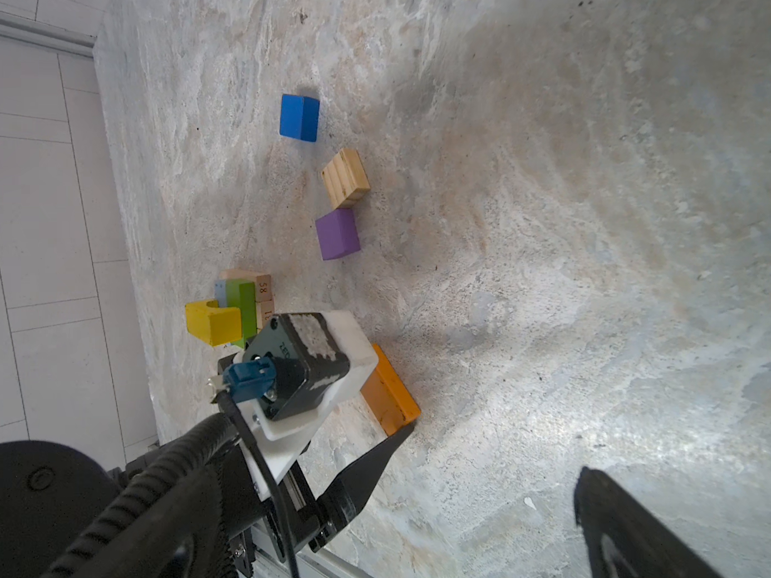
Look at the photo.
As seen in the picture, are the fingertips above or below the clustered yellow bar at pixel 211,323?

Below

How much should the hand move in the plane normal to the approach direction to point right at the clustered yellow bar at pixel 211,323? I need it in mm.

Left by 161 mm, then down by 98 mm

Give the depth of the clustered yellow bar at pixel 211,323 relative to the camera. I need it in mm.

338 mm

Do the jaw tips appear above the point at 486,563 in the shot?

Yes

